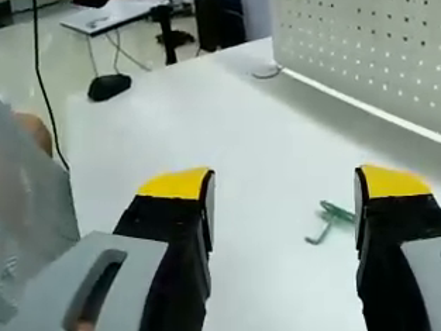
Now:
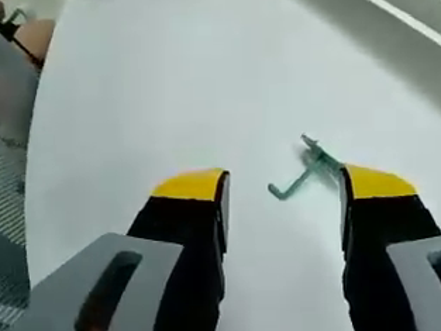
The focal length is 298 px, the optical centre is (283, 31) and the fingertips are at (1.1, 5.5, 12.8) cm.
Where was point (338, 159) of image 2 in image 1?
[347, 214]
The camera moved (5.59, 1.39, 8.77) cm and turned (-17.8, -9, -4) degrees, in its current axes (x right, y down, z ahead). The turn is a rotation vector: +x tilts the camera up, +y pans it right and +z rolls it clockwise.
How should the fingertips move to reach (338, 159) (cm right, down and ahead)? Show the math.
Match in image 1: (347, 214)
Lens distortion: too large to triangulate
Depth by eye ~ 18.8 cm
Right of the camera ~ 3.7 cm
Down from the camera ~ 8.8 cm
Offset = (right, down, depth) - fingertips = (3.7, 8.8, 18.8) - (1.1, 5.5, 12.8) = (2.6, 3.3, 6.0) cm
Between the fingers? no
